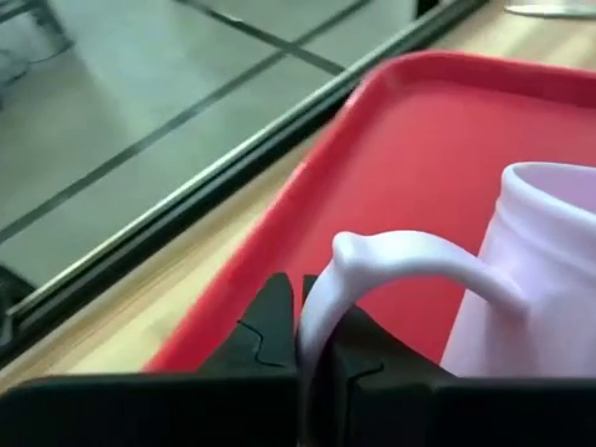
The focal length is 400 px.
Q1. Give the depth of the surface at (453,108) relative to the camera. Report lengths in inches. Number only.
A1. 14.9

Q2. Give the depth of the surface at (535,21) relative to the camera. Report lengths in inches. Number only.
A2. 17.6

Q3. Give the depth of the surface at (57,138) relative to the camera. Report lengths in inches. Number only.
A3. 81.2

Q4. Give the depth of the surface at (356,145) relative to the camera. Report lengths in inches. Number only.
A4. 14.3

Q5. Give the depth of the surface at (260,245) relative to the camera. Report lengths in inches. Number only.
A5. 11.5

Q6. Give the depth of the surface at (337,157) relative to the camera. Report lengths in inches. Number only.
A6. 13.7

